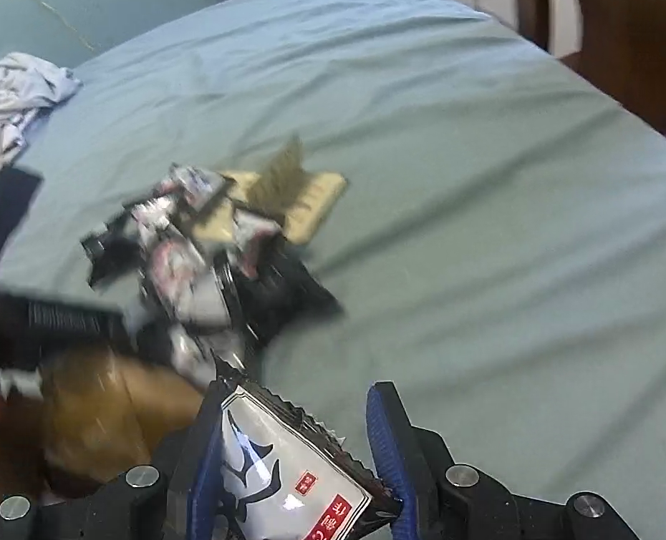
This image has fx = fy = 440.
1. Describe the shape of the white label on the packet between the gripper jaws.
The white label looks roughly rectangular.
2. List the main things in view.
Bed with a sheet, small wrapped packets, yellowish object, gripper jaws, crumpled cloth
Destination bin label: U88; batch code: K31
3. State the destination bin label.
U88
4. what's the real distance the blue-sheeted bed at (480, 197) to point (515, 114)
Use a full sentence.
Going straight from the blue-sheeted bed at (480, 197) to point (515, 114) covers 127 mm.
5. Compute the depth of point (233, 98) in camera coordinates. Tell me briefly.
Judging by eye, point (233, 98) is 491 mm from the camera.
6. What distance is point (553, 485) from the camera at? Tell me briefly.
The camera sees point (553, 485) at a depth of 187 mm.
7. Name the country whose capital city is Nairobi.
Nairobi is the capital city of Kenya.
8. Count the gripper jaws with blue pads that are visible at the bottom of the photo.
Two gripper jaws
